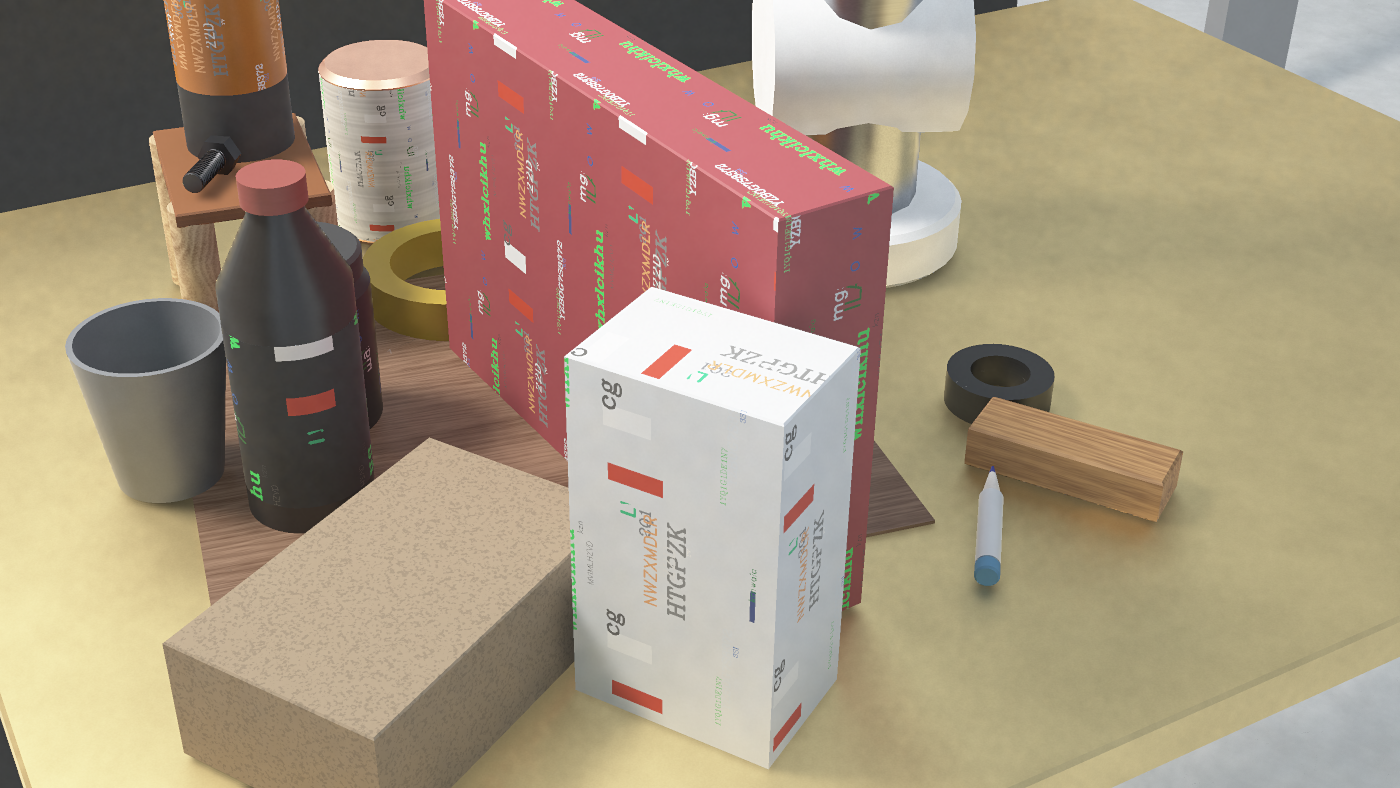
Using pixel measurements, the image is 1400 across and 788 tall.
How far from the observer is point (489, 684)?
2.284 ft

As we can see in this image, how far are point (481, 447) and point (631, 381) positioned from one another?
0.883 ft

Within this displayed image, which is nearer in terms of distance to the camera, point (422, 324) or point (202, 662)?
point (202, 662)

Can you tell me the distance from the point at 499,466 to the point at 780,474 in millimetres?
191

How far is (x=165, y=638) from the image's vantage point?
771 millimetres

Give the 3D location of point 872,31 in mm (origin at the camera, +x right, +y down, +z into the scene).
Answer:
(97, -204, 981)

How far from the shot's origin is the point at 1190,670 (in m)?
0.761

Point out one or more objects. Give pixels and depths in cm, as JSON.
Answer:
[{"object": "cup", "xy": [156, 409], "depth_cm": 81.5}, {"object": "bolt", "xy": [211, 162], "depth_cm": 93.6}]

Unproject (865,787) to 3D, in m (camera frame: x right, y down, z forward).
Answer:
(0.066, 0.158, 0.699)

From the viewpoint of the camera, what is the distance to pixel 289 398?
0.792 m

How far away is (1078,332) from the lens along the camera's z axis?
3.306 ft

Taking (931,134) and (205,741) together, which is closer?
(205,741)

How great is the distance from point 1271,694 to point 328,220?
537 mm

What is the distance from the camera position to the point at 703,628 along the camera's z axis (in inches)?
27.04

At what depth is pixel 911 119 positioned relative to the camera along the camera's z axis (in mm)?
1015

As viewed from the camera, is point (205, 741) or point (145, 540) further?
point (145, 540)

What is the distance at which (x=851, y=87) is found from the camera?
99.1cm

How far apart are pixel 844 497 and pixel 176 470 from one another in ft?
1.126
